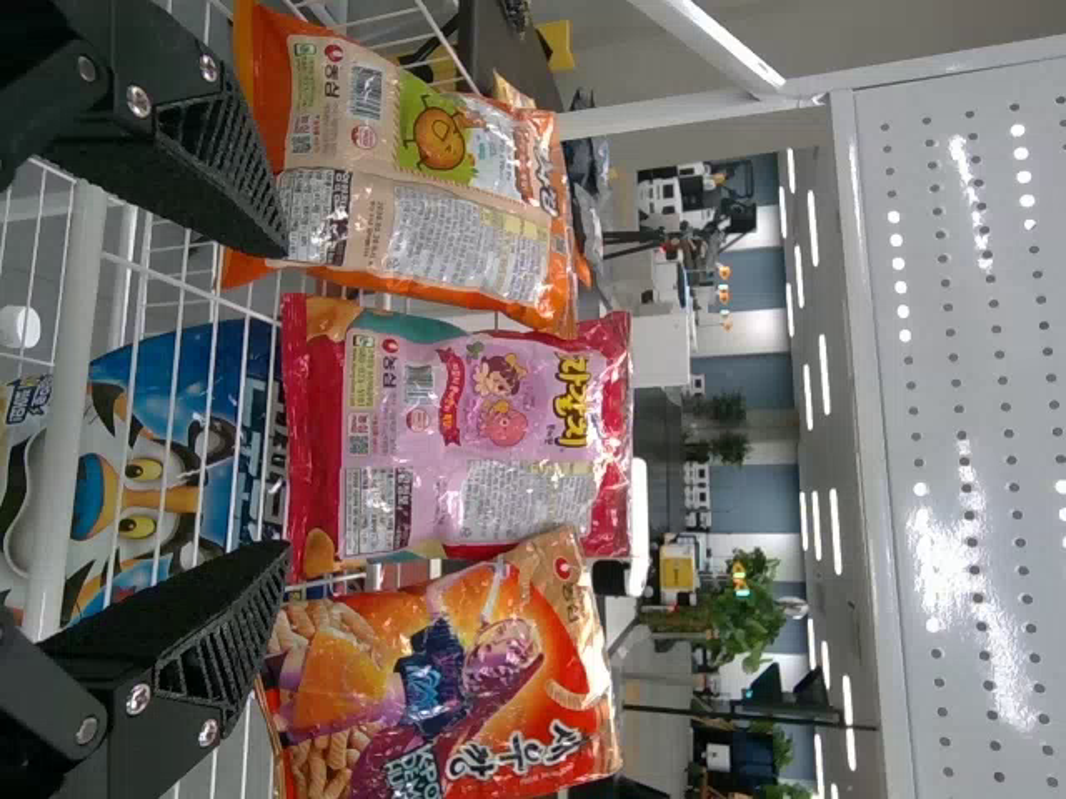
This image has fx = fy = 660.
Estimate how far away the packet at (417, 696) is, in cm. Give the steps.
Real size ≈ 20.9 cm
Edges: (272, 734), (603, 648)
Apparent size = √((603 − 272)² + (734 − 648)²) = 342 px
Depth = focal length × real size ÷ apparent size = 660 × 20.9 ÷ 342 = 40.3 cm
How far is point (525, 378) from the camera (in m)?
0.434
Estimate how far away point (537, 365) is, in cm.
43.9
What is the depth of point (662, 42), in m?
1.882
